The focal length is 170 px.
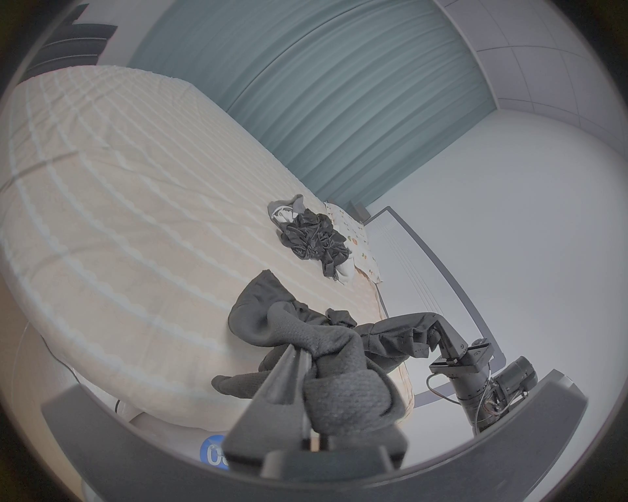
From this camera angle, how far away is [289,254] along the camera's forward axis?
1.823ft

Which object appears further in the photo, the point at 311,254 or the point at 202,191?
the point at 311,254

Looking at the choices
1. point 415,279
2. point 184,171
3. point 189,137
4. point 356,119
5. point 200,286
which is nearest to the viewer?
point 200,286

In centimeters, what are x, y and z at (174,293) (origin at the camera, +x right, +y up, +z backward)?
(-21.7, -6.7, -21.8)

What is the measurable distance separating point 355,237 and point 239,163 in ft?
2.63

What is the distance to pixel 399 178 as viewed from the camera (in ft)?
5.50

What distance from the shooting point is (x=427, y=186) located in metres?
1.31

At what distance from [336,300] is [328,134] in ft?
4.89

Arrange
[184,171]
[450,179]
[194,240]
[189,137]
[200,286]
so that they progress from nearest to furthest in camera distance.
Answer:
1. [200,286]
2. [194,240]
3. [184,171]
4. [189,137]
5. [450,179]

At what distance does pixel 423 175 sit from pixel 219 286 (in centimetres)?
192.8

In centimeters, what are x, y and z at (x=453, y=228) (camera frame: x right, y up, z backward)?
(93.0, 14.8, -91.6)

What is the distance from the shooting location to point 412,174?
5.190 feet

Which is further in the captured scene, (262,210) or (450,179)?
(450,179)

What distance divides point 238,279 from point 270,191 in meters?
0.52

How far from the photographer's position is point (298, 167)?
5.170ft

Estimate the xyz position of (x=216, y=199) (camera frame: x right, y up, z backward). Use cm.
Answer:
(-26.3, 14.1, -41.5)

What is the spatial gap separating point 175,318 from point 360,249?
0.99m

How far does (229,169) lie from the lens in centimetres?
56.3

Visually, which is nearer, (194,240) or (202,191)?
(194,240)

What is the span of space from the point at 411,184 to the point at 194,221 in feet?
5.96

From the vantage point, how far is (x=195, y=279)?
0.854ft

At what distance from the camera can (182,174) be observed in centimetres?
35.2

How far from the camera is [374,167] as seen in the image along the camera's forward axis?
1.61 m
